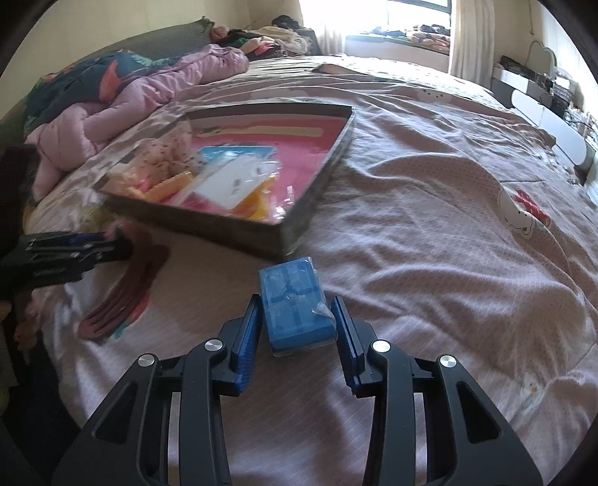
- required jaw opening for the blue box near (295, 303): 1.1 inches.
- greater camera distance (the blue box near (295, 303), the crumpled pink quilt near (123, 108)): The crumpled pink quilt.
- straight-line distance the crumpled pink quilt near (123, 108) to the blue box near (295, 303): 35.4 inches.
